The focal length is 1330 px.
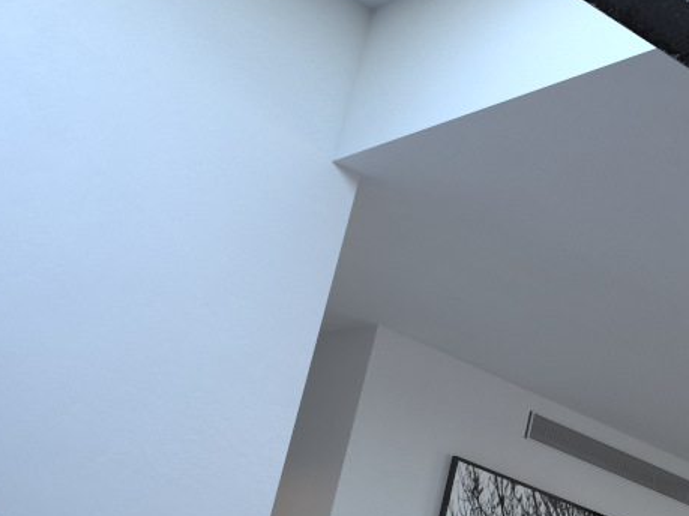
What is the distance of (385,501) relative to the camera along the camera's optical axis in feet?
23.6

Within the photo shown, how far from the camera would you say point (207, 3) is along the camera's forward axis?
508 centimetres

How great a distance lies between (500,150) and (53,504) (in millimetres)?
2011

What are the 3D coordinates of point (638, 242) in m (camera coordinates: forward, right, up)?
(5.32, 1.16, 0.06)

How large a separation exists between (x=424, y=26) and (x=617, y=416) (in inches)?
141

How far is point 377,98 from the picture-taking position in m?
5.20

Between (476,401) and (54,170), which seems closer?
(54,170)

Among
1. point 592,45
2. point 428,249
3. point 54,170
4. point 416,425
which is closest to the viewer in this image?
point 592,45

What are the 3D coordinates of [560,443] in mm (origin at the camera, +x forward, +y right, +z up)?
(8458, 1366, -1176)

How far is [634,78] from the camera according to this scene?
13.5 ft

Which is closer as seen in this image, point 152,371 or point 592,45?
point 592,45

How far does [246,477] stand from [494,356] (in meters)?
2.74

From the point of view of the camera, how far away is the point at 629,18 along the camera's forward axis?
44.7 inches

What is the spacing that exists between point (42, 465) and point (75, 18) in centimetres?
159

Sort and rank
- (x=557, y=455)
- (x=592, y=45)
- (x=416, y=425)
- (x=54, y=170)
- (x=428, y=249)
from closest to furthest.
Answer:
(x=592, y=45) → (x=54, y=170) → (x=428, y=249) → (x=416, y=425) → (x=557, y=455)

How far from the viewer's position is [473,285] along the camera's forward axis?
6.32 meters

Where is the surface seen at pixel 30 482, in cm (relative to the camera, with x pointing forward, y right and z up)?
(444, -106, -76)

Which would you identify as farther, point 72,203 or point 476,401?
point 476,401

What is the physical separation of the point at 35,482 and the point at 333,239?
154 centimetres

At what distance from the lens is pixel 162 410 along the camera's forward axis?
15.6ft

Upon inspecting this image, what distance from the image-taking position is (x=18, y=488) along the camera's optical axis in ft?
14.5

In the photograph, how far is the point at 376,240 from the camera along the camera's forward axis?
6060mm

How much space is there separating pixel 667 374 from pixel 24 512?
3693mm
